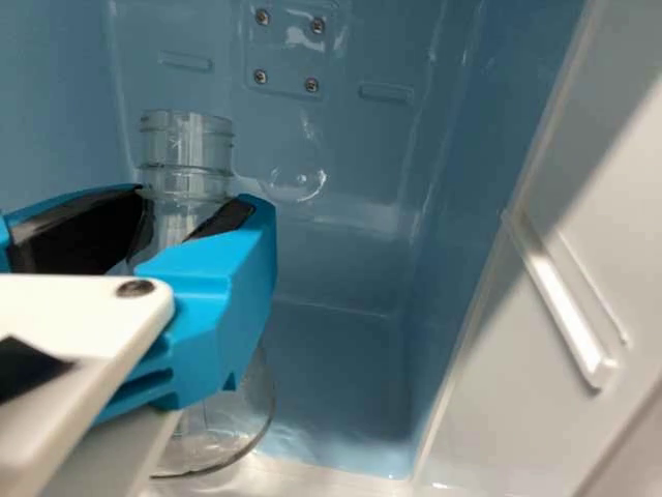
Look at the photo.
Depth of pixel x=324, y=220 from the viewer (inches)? I'd say 11.3 inches.
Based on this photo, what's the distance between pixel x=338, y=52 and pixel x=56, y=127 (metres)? approx 0.147 metres
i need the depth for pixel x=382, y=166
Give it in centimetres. That's 26.3 centimetres.
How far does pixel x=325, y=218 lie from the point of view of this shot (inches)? 11.3 inches or so.
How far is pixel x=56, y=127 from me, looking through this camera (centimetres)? Pixel x=56, y=127 sits about 22.8 centimetres away.
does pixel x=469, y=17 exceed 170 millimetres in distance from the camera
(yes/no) yes
